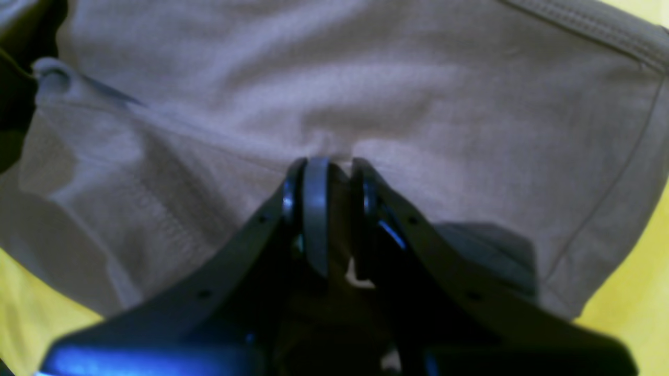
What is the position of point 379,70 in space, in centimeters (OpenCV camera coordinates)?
(1.7, -4.5, 10.9)

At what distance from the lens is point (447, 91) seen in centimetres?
10.6

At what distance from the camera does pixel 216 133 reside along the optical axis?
0.400 feet

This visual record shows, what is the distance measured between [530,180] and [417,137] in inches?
1.67

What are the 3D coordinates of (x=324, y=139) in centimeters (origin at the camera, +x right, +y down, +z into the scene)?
(-0.4, -2.0, 11.5)

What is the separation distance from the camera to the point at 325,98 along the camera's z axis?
11.2cm

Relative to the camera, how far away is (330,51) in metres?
0.111

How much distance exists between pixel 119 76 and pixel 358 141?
0.114 metres

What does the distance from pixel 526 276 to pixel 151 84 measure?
17.1 centimetres

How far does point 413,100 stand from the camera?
0.108 m

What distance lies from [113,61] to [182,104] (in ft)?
0.129

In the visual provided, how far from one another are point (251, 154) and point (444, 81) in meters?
0.080

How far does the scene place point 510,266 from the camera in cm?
10.3

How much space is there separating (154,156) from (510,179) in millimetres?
144

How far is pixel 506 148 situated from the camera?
4.08 inches

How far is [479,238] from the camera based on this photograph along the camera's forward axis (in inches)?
4.14

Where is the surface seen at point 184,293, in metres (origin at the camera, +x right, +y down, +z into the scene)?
(-0.030, 0.021, 0.057)

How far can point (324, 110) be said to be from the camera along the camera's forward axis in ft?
0.370
